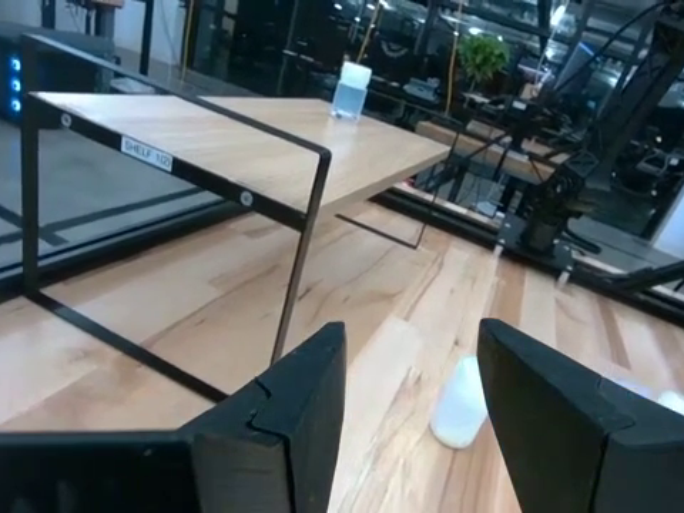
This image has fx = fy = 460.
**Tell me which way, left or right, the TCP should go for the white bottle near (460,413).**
right

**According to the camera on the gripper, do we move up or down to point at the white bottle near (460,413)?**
down

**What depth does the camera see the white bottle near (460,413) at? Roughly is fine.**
32 cm

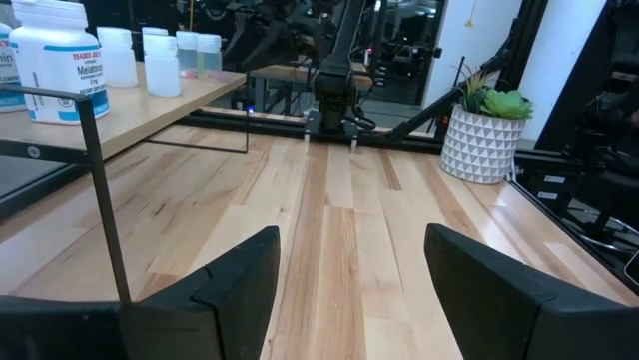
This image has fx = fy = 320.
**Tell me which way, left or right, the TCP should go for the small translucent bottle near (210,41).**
left

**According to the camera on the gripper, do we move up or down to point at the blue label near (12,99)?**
up

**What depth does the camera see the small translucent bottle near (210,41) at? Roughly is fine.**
46 cm

